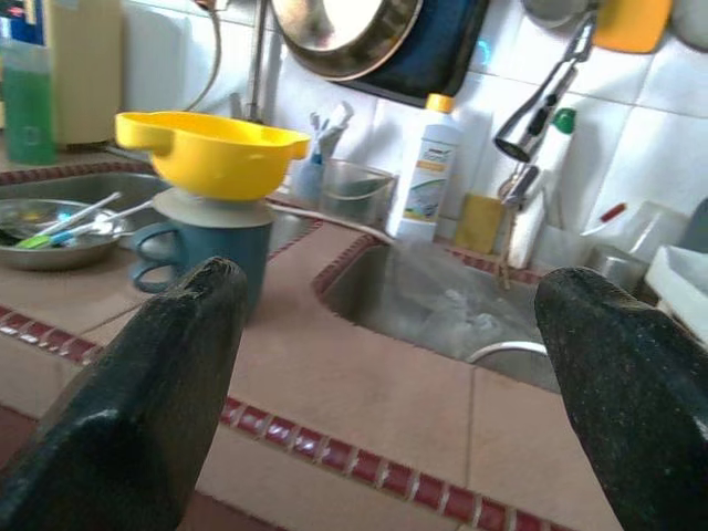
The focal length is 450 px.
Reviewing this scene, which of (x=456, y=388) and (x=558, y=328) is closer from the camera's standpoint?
(x=558, y=328)

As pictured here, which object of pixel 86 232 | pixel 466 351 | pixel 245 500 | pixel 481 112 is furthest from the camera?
pixel 481 112

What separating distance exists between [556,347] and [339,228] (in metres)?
0.633

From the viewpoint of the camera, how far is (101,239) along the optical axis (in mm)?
450

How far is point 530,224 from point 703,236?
0.781 ft

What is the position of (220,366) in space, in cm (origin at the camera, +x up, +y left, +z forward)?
(-2.0, 2.5, 8.2)

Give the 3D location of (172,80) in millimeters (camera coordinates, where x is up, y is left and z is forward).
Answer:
(346, 357, 859)

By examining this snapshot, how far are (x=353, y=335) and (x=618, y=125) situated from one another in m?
0.568

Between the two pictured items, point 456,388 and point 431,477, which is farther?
point 456,388

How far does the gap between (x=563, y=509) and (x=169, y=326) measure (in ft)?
0.965

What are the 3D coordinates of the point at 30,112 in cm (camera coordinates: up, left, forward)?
(22.0, 49.1, 66.6)

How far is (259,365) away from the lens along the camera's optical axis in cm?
34.2

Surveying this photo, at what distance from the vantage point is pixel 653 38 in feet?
2.076

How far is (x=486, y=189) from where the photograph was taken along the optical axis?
0.768m

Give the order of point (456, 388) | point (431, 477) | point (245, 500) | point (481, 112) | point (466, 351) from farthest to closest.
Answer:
point (481, 112) → point (466, 351) → point (456, 388) → point (245, 500) → point (431, 477)

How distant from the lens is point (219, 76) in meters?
0.832

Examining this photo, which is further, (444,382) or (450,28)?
(450,28)

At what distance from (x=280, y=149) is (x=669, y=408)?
29.9 centimetres

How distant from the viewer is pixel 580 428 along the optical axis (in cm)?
8.4

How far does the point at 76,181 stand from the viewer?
0.728 meters

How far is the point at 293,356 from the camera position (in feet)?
1.186

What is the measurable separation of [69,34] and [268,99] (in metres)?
0.332

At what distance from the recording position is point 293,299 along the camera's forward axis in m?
0.456
